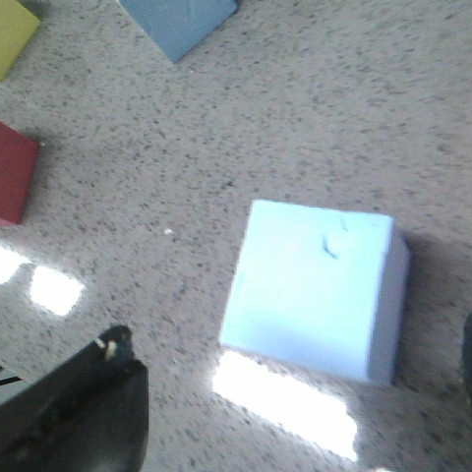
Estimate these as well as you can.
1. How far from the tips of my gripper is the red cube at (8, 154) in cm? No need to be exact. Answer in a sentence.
The gap is 29 centimeters.
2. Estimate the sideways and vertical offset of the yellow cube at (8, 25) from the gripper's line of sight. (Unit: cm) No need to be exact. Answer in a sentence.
Correction is 22 centimeters left and 8 centimeters up.
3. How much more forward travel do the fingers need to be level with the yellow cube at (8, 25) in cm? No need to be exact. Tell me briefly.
Still 30 centimeters.
